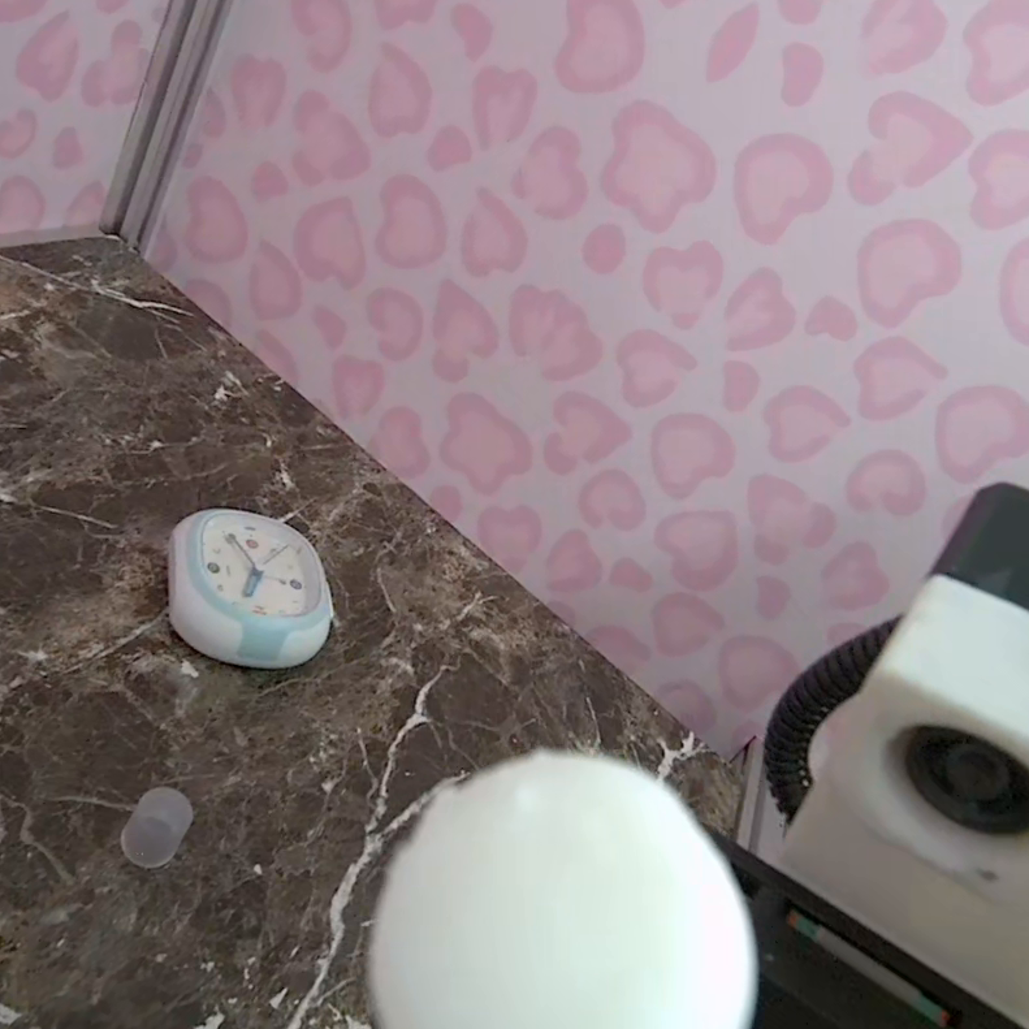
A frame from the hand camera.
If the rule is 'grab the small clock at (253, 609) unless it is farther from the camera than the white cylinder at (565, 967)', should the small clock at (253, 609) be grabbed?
no
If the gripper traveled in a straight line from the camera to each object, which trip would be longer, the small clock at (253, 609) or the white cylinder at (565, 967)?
the small clock
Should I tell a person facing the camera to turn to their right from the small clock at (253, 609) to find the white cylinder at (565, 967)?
no
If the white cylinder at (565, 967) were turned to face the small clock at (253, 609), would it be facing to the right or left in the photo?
left
